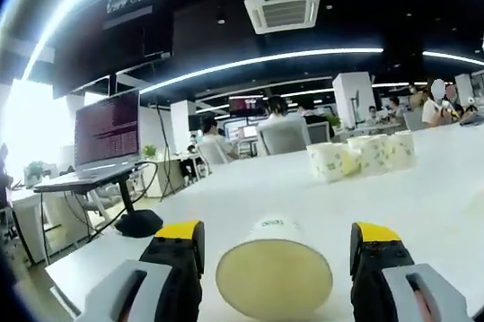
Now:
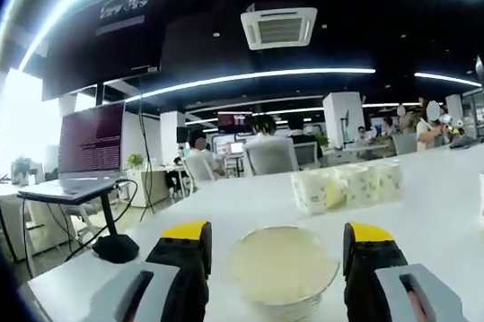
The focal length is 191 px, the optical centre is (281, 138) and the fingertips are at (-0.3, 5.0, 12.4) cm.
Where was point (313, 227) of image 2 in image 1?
[331, 194]
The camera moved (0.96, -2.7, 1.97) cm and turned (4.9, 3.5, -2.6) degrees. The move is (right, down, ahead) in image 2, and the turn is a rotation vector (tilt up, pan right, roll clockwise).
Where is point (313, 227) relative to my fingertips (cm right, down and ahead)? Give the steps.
Match in image 1: (331, 194)
Lens distortion: too large to triangulate
Depth by eye: about 32.8 cm
Right of the camera: about 6.0 cm
Down from the camera: about 16.7 cm
From the fingertips = (right, down, depth) - fingertips = (6.0, 16.7, 32.8) - (-0.3, 5.0, 12.4) = (6.3, 11.7, 20.4) cm
Between the fingers? no
